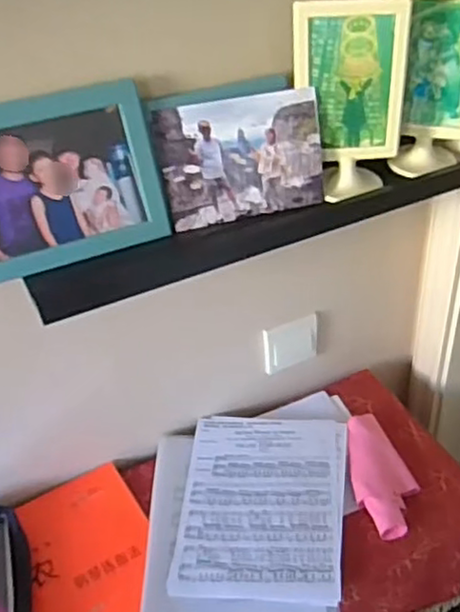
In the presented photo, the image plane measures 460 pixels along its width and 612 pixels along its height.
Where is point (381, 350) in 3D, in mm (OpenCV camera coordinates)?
(262, 78, 1114)

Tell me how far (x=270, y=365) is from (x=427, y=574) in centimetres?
37.9

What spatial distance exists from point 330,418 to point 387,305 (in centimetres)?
22.2

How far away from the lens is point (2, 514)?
0.862 metres

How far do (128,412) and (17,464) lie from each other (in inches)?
6.68

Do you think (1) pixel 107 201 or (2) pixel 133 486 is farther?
(2) pixel 133 486

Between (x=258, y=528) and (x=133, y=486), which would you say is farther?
(x=133, y=486)

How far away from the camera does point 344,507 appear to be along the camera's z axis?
2.808 ft

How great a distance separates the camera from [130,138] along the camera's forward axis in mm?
706

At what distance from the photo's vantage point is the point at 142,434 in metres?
0.992

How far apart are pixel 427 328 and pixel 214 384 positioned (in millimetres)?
353

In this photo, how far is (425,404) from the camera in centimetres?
111.6

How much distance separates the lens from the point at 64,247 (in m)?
0.721

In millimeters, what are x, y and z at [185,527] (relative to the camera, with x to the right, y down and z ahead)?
(-58, 288, 839)

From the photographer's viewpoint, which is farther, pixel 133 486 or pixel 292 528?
pixel 133 486

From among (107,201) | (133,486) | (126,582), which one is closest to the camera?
(107,201)

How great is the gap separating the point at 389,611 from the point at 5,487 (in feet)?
1.889

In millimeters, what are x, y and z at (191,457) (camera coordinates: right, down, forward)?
(-53, 217, 933)

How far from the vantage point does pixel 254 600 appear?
0.752 meters

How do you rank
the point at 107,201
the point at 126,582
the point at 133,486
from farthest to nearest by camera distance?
the point at 133,486
the point at 126,582
the point at 107,201

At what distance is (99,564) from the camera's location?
83.3 cm

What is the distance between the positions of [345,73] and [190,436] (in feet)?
1.769

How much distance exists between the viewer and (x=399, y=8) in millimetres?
683
